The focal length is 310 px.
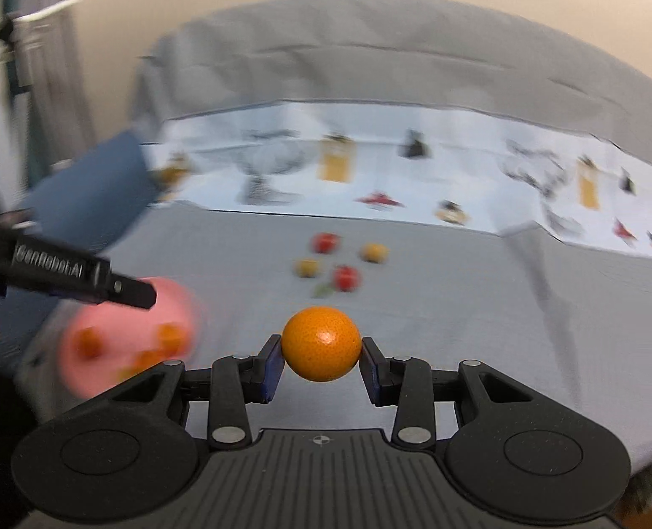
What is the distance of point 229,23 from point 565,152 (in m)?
0.835

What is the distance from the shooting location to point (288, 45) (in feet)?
1.836

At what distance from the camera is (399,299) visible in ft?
1.309

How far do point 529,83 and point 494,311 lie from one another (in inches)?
22.55

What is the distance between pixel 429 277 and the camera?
0.427 meters

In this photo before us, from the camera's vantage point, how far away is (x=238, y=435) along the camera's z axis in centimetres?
5.7

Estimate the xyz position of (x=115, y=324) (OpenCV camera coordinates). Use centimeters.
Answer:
(-28.3, 8.0, 35.2)

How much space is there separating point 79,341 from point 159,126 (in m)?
0.529

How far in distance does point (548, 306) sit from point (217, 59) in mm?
797

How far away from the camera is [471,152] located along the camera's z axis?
0.603m

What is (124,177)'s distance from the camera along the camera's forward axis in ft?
1.723

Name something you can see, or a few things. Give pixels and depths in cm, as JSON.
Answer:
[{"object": "dimpled round orange", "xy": [320, 343], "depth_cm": 12.3}]

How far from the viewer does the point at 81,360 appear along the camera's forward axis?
0.299 metres

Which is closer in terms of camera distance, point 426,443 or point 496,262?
point 426,443

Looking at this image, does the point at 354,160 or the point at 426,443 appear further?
the point at 354,160

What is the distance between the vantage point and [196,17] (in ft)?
1.799

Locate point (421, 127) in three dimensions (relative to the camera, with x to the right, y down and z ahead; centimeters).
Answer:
(20.5, -29.5, 61.3)

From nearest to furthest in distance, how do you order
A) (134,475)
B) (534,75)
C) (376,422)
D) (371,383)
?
1. (134,475)
2. (371,383)
3. (376,422)
4. (534,75)
